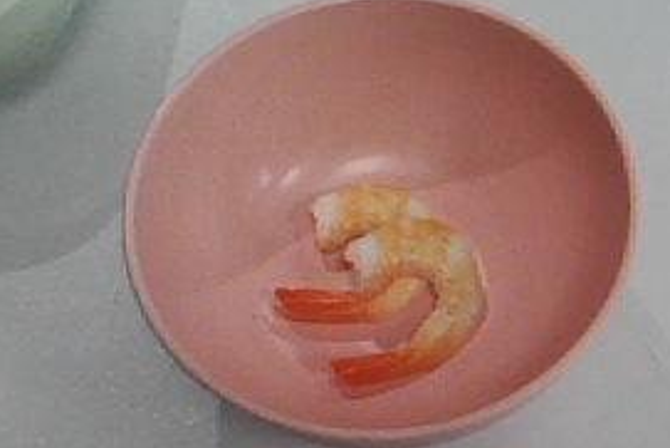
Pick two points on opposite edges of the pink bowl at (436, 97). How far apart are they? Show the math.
Actual span ≈ 13.3 cm
Opposite edges: (127, 219), (634, 219)
Apparent span = 634 - 127 = 507 px
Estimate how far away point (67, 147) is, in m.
0.395
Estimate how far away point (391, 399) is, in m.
0.345
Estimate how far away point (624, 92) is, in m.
0.409
